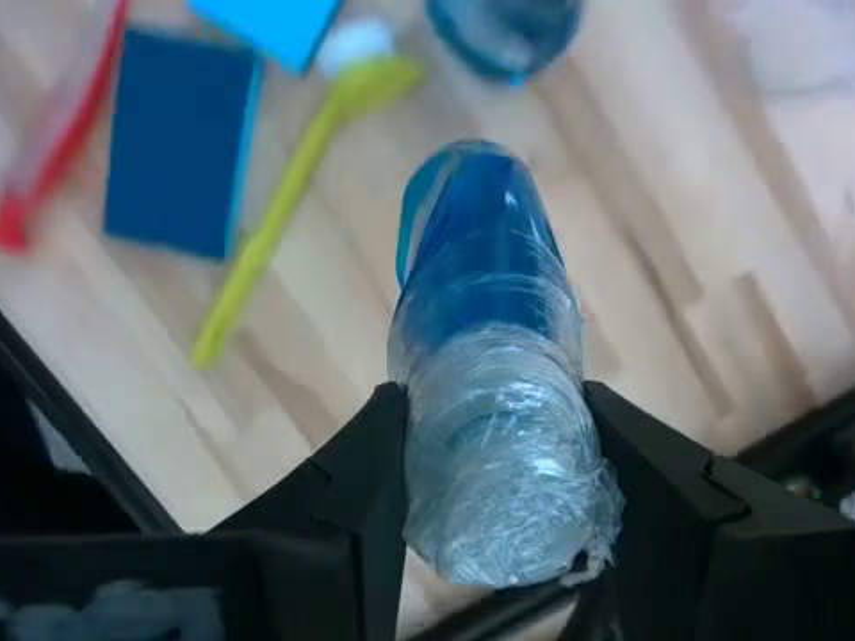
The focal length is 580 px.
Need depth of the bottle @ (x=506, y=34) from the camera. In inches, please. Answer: 11.1
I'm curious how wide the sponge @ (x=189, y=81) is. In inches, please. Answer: 2.6
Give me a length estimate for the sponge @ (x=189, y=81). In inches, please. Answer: 4.0
